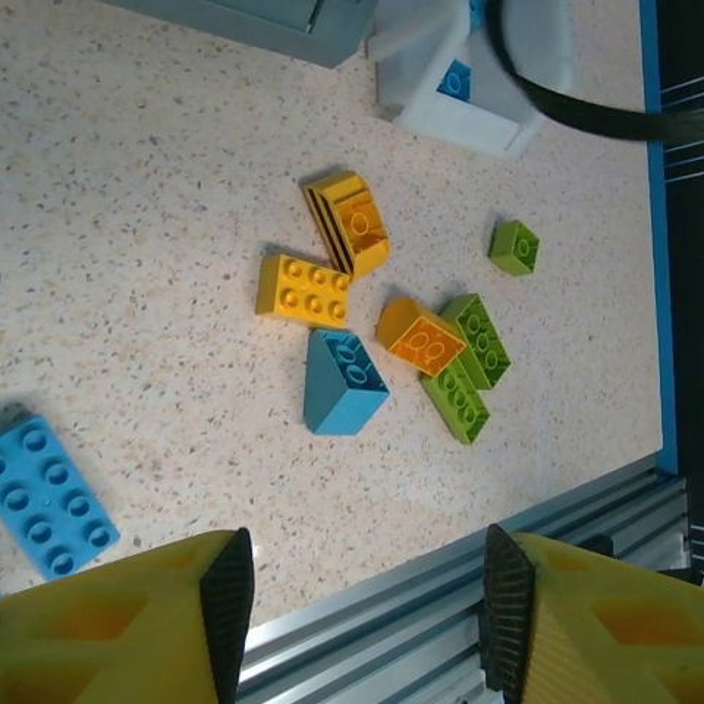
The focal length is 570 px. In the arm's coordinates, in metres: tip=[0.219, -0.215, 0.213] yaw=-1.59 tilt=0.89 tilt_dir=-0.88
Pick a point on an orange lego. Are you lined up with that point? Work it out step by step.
Orange lego: at (415, 336)
Going straight down, the gripper lands at: (60, 454)
Gap right in the image ≈ 0.198 m
Gap up in the image ≈ 0.058 m
Image right, in the arm's axes = (cos(yaw), sin(yaw)) = (cos(-1.59), sin(-1.59)) = (-0.019, -1.000)
Image up, in the arm's axes = (-sin(yaw), cos(yaw)) = (1.000, -0.019)
Move = gap right × image right + gap up × image up = 0.198 × (-0.019, -1.000) + 0.058 × (1.000, -0.019) = (0.054, -0.199) m
Target = tip + move = (0.219, -0.215) + (0.054, -0.199) = (0.273, -0.414) m
Distance to move = √(0.054² + (-0.199)²) = 0.206 m
Lined up (within 0.02 m)? 0.206 ≥ 0.02, so no
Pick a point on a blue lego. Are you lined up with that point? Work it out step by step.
Blue lego: at (21, 470)
Going straight down, the gripper lands at: (60, 454)
Gap right in the image ≈ -0.014 m
Gap up in the image ≈ -0.005 m
Image right, in the arm's axes = (cos(yaw), sin(yaw)) = (cos(-1.59), sin(-1.59)) = (-0.019, -1.000)
Image up, in the arm's axes = (-sin(yaw), cos(yaw)) = (1.000, -0.019)
Move = gap right × image right + gap up × image up = -0.014 × (-0.019, -1.000) + (-0.005) × (1.000, -0.019) = (-0.005, 0.014) m
Target = tip + move = (0.219, -0.215) + (-0.005, 0.014) = (0.214, -0.201) m
Distance to move = √((-0.005)² + 0.014²) = 0.015 m
Lined up (within 0.02 m)? 0.015 < 0.02, so yes
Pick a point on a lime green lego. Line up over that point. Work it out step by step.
Lime green lego: at (484, 358)
Going straight down, the gripper lands at: (60, 454)
Gap right in the image ≈ 0.273 m
Gap up in the image ≈ 0.047 m
Image right, in the arm's axes = (cos(yaw), sin(yaw)) = (cos(-1.59), sin(-1.59)) = (-0.019, -1.000)
Image up, in the arm's axes = (-sin(yaw), cos(yaw)) = (1.000, -0.019)
Move = gap right × image right + gap up × image up = 0.273 × (-0.019, -1.000) + 0.047 × (1.000, -0.019) = (0.042, -0.274) m
Target = tip + move = (0.219, -0.215) + (0.042, -0.274) = (0.261, -0.489) m
Distance to move = √(0.042² + (-0.274)²) = 0.277 m
Lined up before moving (within 0.02 m)? 0.277 ≥ 0.02, so no
